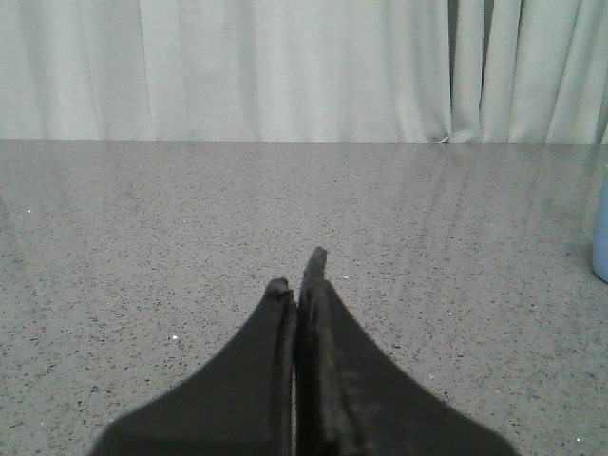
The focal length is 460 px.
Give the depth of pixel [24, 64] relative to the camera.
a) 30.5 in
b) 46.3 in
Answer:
a
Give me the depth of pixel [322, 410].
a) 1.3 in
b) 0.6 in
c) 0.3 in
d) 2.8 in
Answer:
d
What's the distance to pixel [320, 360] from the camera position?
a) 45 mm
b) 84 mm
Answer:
b
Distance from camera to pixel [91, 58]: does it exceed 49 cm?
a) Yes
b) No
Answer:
a
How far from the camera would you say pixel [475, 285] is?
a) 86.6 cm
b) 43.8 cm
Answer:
b
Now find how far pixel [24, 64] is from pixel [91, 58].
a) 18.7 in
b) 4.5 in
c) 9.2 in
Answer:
b
